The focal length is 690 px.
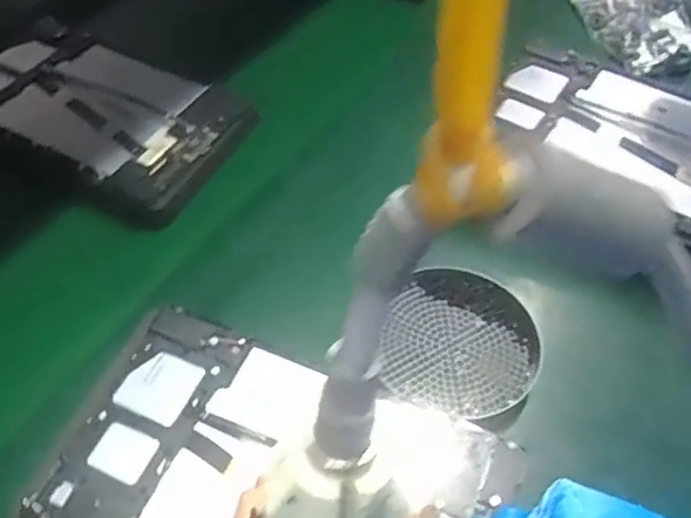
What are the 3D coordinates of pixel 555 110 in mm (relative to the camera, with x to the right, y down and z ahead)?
(160, -113, 533)

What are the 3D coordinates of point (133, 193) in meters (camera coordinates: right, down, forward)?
(-0.160, -0.049, 0.512)

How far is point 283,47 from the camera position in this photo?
2.103ft

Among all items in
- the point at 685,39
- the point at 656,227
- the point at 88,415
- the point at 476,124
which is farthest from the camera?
the point at 685,39

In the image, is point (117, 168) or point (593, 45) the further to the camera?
point (593, 45)

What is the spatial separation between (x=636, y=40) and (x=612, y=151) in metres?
0.185

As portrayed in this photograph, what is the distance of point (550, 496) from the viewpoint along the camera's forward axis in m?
0.317

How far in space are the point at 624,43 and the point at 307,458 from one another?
23.18 inches

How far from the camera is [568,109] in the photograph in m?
0.538

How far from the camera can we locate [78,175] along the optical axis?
0.528 metres

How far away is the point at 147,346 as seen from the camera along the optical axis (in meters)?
0.423

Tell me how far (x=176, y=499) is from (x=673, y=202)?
38.1 centimetres

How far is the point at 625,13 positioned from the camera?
0.672 meters

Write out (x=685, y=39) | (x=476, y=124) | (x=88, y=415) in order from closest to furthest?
1. (x=476, y=124)
2. (x=88, y=415)
3. (x=685, y=39)

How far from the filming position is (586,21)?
685 mm

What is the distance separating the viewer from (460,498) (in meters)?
0.371

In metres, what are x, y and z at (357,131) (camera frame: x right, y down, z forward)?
(0.008, -0.097, 0.525)

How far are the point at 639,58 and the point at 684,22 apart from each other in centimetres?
5.7

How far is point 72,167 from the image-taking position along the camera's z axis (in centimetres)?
53.0

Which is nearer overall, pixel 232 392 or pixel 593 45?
pixel 232 392

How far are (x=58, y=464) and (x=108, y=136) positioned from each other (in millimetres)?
282

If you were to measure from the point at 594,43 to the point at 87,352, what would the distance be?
1.755 ft

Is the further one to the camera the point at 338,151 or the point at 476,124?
the point at 338,151
